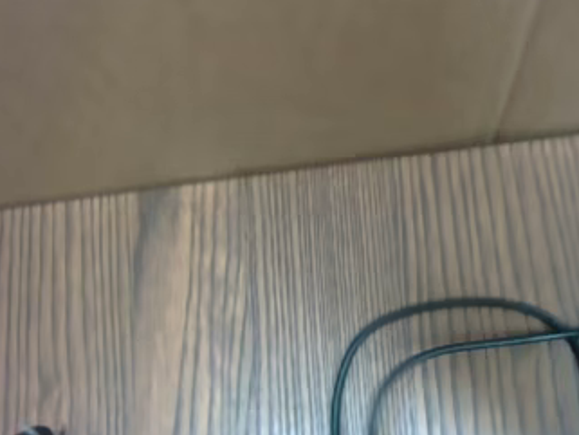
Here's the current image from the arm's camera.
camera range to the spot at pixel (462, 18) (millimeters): 212
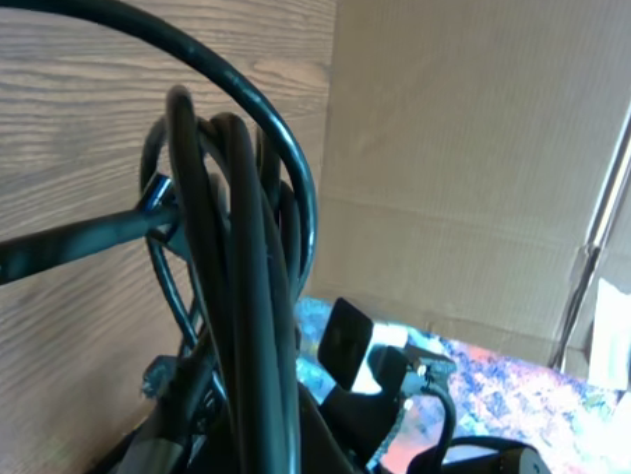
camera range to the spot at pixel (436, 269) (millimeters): 792
